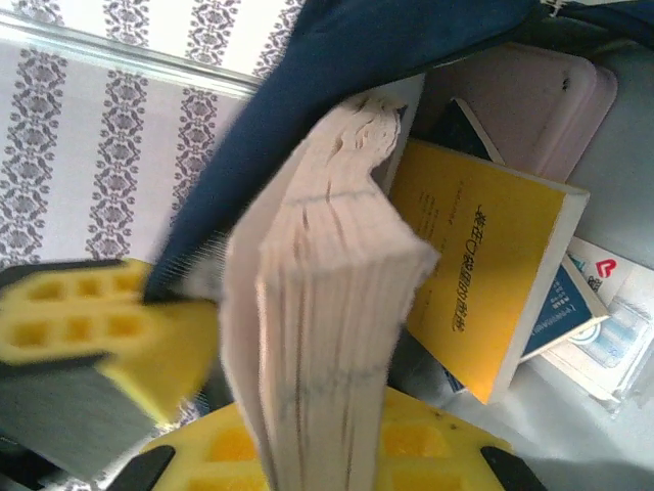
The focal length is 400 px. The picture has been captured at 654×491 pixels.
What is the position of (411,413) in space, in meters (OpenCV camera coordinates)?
(0.016, 0.030, 0.074)

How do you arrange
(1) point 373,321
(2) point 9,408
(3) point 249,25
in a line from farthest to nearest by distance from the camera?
(3) point 249,25 > (2) point 9,408 > (1) point 373,321

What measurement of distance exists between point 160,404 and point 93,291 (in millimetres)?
46

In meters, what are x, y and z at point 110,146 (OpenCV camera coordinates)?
(-0.401, -0.191, 0.740)

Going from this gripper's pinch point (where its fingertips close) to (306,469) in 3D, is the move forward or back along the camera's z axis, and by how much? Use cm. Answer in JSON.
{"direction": "back", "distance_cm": 3.7}

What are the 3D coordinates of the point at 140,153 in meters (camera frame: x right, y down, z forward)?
(-0.355, -0.182, 0.760)

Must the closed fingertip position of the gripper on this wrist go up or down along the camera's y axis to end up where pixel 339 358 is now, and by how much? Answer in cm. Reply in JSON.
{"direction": "up", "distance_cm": 2.0}

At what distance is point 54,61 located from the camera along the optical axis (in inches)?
28.20

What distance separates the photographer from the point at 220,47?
29.57 inches

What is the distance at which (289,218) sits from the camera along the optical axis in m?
0.065

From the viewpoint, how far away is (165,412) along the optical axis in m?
0.120

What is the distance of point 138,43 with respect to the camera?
2.445 feet

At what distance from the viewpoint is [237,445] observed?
7.3cm

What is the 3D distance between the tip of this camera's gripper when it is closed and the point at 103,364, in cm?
6.1

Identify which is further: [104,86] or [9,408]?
[104,86]

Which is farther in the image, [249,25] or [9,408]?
[249,25]

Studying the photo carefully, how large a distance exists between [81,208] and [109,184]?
0.064 metres

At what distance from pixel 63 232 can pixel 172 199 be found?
19.0cm

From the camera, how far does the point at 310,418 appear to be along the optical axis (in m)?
0.055

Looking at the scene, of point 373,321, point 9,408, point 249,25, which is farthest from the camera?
point 249,25

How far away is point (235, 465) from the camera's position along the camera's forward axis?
61mm

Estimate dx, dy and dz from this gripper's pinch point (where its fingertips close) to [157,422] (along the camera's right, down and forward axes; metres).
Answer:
(-0.052, 0.017, 0.028)

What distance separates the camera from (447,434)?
2.74 inches

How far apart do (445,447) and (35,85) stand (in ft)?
2.907

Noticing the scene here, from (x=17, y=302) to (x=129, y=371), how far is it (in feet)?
0.147

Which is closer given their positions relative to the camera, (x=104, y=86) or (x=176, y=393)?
(x=176, y=393)

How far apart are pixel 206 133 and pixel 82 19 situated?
27.3 cm
